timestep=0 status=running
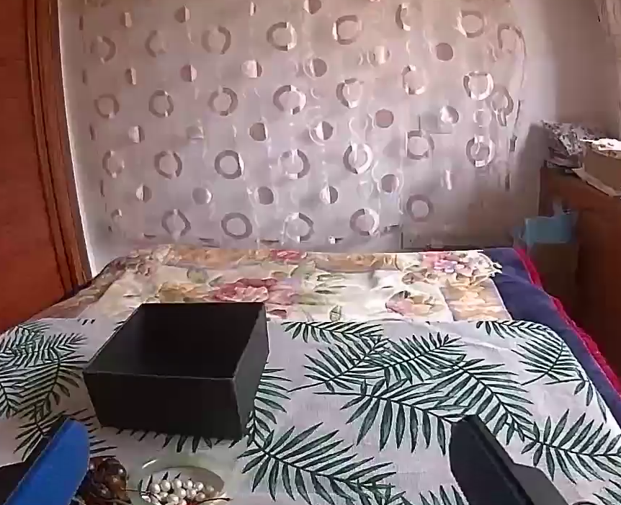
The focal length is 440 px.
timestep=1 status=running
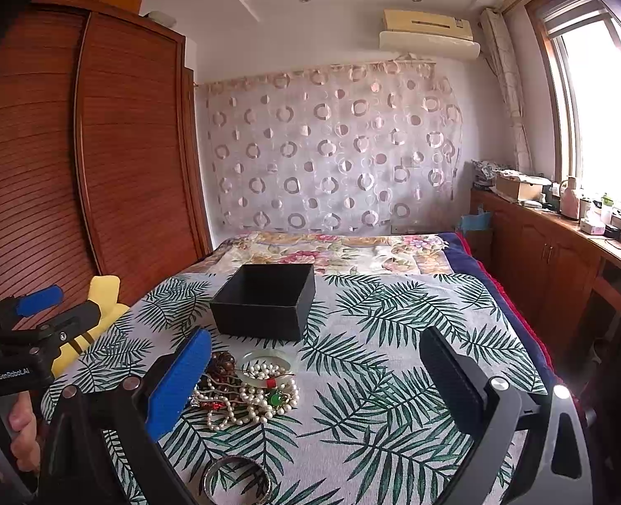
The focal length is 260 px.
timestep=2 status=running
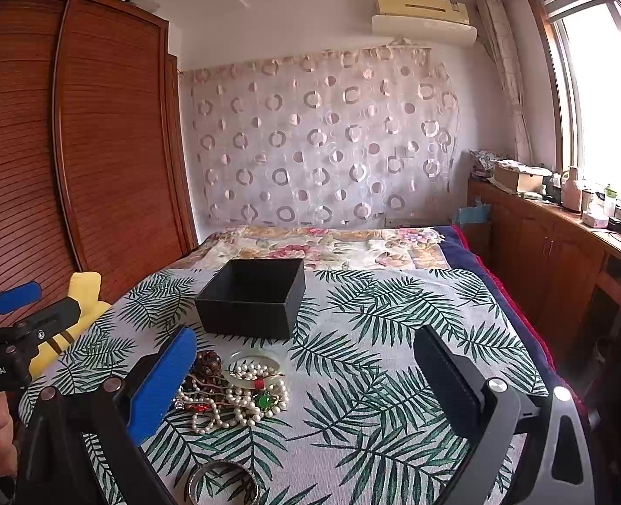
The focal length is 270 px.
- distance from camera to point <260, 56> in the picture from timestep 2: 180 centimeters
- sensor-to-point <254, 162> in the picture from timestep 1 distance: 218 centimeters
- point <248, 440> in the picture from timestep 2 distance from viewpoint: 20 centimeters
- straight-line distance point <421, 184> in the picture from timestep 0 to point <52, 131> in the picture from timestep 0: 168 centimeters
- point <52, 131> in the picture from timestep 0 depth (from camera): 129 centimeters
